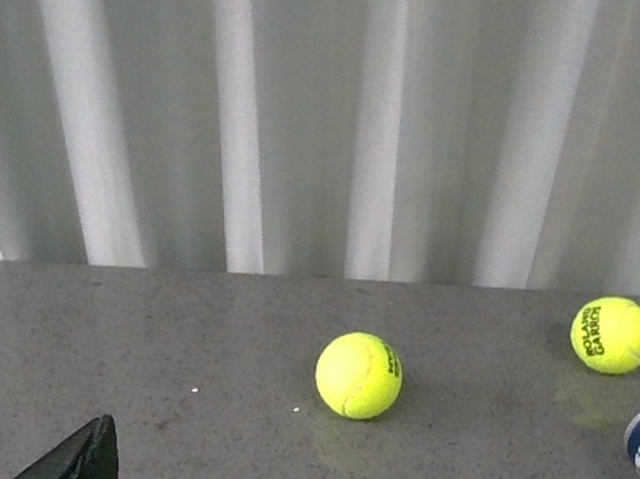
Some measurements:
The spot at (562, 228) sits 69.1 cm from the camera.
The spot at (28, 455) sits 44.7 cm from the camera.
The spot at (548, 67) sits 61.3 cm from the camera.
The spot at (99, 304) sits 63.6 cm from the camera.
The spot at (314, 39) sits 62.0 cm from the camera.
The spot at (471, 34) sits 61.5 cm from the camera.
